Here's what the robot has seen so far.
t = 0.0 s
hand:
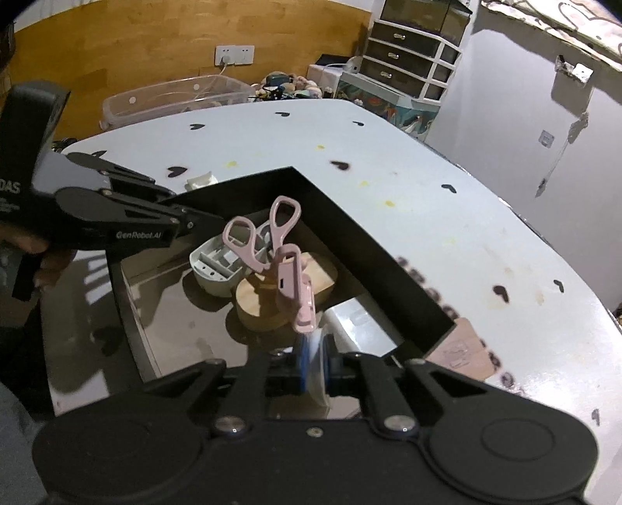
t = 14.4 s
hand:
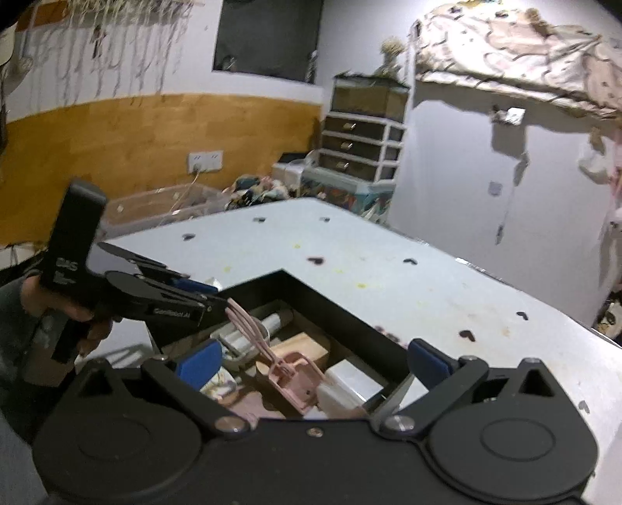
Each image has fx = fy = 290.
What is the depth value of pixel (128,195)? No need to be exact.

95 cm

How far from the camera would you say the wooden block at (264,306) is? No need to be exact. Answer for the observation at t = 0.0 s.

20 cm

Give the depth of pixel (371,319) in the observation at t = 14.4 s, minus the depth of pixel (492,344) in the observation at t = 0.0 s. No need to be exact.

14 cm

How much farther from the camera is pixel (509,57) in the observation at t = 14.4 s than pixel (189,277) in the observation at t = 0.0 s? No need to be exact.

47 cm

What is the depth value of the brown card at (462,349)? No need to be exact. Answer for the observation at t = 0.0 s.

22 cm

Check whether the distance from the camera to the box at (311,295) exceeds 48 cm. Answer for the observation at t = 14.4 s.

no

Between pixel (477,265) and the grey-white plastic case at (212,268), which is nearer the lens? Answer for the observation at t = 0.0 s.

the grey-white plastic case at (212,268)

